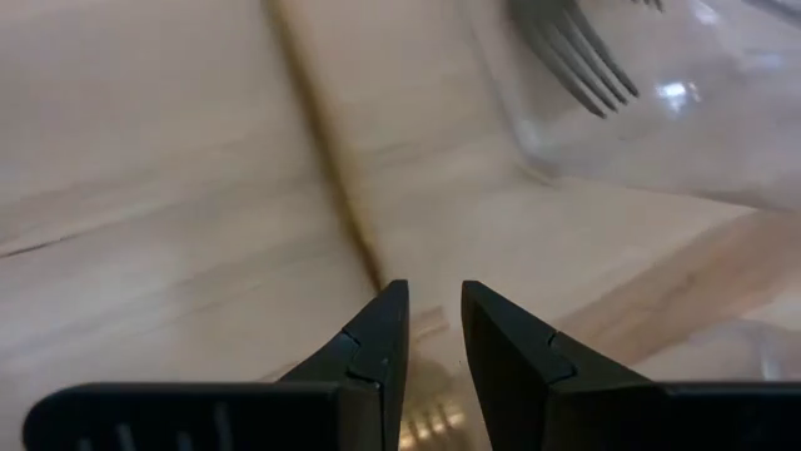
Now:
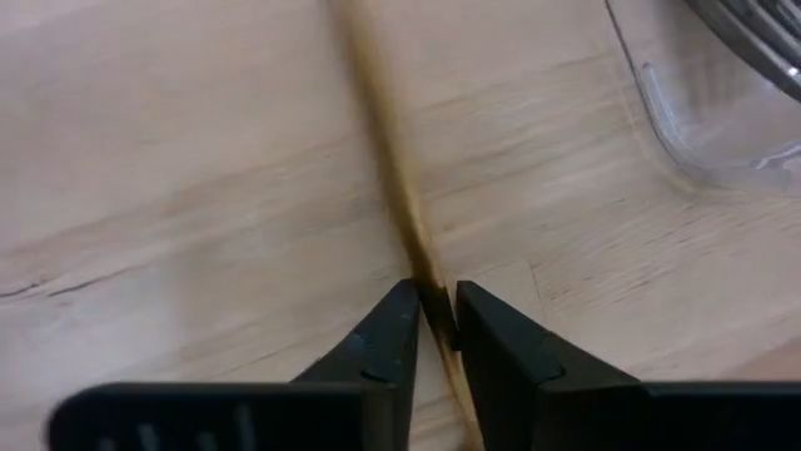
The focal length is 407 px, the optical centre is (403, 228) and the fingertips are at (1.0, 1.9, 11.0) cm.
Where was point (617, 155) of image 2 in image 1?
[488, 150]
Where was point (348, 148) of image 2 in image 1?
[286, 133]
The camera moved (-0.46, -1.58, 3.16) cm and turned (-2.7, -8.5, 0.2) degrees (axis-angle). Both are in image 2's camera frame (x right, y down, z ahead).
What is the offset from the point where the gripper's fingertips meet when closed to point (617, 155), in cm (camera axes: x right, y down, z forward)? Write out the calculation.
Match in image 1: (488, 150)
Lens distortion: small
With the camera's turn undone = (488, 150) rotated by (2.7, 8.5, -0.2) degrees = (554, 126)
Disparity in x = 554 − 617 = -63 px
Pixels from centre = 554 − 403 = 151 px
Depth = (focal length × move right − pixels from centre × move ahead) ÷ disparity = (407 × (-0.46) − 151 × 3.16) ÷ (-63) = (-187.22 − 477.16) ÷ (-63) = -664.38 ÷ (-63) = 10.5 cm
Right of the camera = (x − centre x) × depth ÷ focal length = (617 − 403) × 10.5 ÷ 407 = 5.5 cm
Down from the camera = (y − centre y) × depth ÷ focal length = (155 − 228) × 10.5 ÷ 407 = -1.9 cm
Offset = (right, down, depth) − fingertips = (5.5, -1.9, 10.5) − (1.0, 1.9, 11.0) = (4.5, -3.8, -0.5) cm
Between the fingers? no
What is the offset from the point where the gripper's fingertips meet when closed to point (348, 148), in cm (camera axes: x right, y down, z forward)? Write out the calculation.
Match in image 1: (286, 133)
Lens distortion: small
With the camera's turn undone = (286, 133) rotated by (2.7, 8.5, -0.2) degrees = (348, 116)
Disparity in y = 116 − 148 = -32 px
Pixels from centre = 116 − 228 = -112 px
Depth = (focal length × move down − pixels from centre × move ahead) ÷ disparity = (407 × (-1.58) − (-112) × 3.16) ÷ (-32) = (-643.06 − (-353.92)) ÷ (-32) = -289.14 ÷ (-32) = 9.0 cm
Right of the camera = (x − centre x) × depth ÷ focal length = (348 − 403) × 9.0 ÷ 407 = -1.2 cm
Down from the camera = (y − centre y) × depth ÷ focal length = (148 − 228) × 9.0 ÷ 407 = -1.8 cm
Offset = (right, down, depth) − fingertips = (-1.2, -1.8, 9.0) − (1.0, 1.9, 11.0) = (-2.2, -3.7, -2.0) cm
Between the fingers? no
